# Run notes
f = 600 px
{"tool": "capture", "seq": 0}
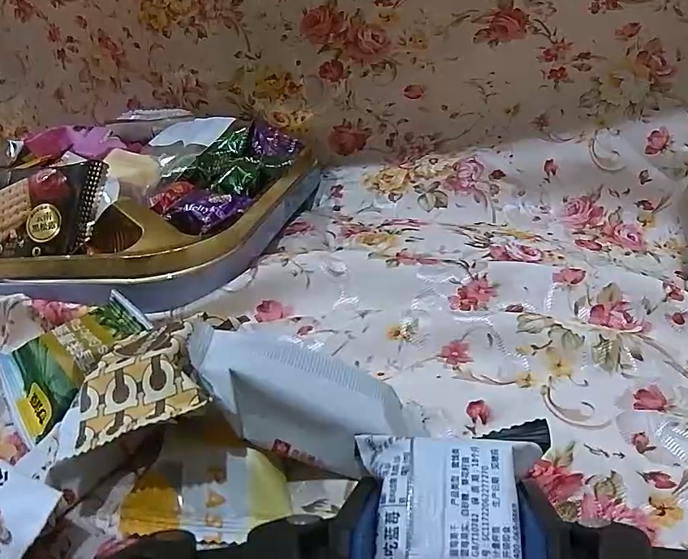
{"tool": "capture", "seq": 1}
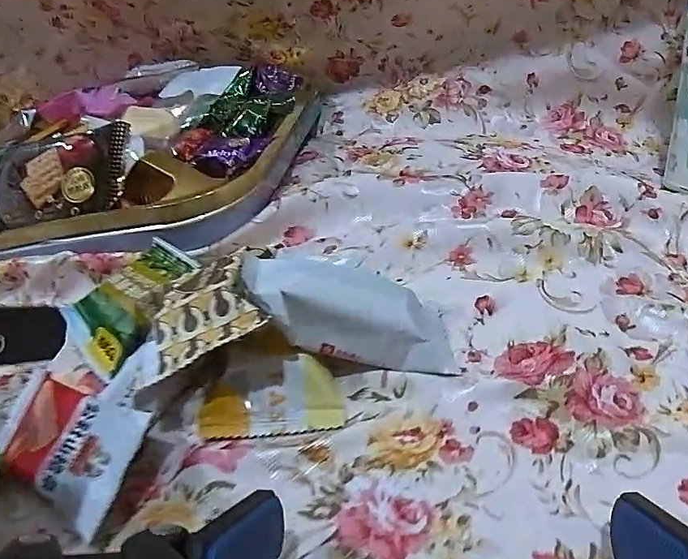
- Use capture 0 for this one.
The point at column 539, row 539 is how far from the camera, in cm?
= 9.5
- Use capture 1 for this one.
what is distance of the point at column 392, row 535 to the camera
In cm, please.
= 16.5
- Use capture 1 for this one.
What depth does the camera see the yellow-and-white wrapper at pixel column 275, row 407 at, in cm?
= 20.8
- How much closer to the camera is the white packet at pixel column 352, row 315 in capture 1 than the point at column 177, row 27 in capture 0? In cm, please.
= 17.0
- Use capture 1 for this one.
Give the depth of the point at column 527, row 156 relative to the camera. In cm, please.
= 33.4
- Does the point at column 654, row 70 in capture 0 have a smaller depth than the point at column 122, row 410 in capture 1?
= nope
